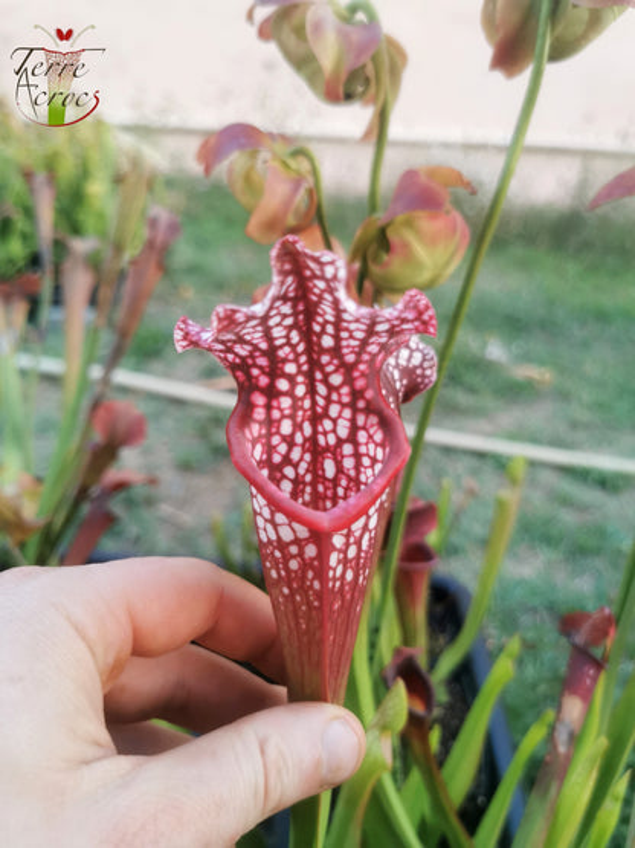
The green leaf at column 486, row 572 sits 14.6 in from the camera.
